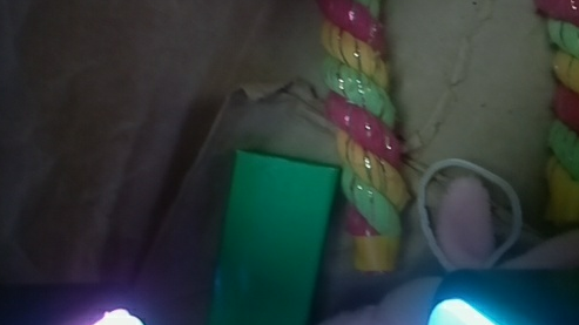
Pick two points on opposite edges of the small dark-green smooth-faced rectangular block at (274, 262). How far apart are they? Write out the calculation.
True size ≈ 3.6 cm
Endpoints: (218, 252), (318, 270)
Apparent size = sqrt((318 - 218)^2 + (270 - 252)^2) = 102 px
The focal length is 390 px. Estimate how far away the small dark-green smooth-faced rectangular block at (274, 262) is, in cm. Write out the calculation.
Depth = focal length * true size / apparent size = 390 * 3.6 / 102 = 13.8 cm
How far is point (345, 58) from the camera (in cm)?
13.1
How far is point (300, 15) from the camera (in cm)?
15.1
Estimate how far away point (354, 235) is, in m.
0.137
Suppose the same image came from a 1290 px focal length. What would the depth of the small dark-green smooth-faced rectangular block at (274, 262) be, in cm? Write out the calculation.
Depth = focal length * true size / apparent size = 1290 * 3.6 / 102 = 45.5 cm
